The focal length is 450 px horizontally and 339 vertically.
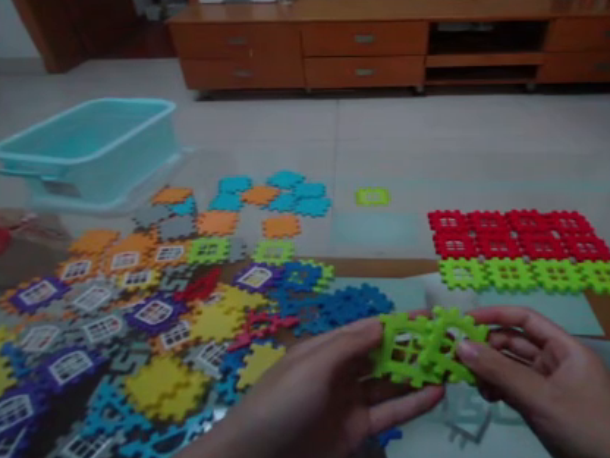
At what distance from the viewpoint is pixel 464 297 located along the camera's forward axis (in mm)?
559

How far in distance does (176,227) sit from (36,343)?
0.716 feet

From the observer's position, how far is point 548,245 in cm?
59.6

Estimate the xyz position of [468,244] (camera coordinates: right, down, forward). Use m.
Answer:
(0.215, 0.027, 0.613)

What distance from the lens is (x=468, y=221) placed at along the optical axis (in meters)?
0.653

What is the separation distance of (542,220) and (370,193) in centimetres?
25.6

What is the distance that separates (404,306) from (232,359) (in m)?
0.196

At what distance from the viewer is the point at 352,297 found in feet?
1.871

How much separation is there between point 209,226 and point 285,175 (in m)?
0.180

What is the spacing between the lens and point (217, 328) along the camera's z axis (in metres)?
0.563

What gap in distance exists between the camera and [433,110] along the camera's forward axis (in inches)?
70.88

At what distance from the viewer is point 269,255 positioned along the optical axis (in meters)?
0.638

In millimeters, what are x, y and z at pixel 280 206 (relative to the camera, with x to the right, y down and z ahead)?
(-36, -46, 711)

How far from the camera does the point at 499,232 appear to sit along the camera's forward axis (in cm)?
62.5

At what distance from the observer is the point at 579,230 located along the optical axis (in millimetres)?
613

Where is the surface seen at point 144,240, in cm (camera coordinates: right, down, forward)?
(-21.8, 1.3, 68.9)

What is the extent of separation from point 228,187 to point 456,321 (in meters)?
0.513
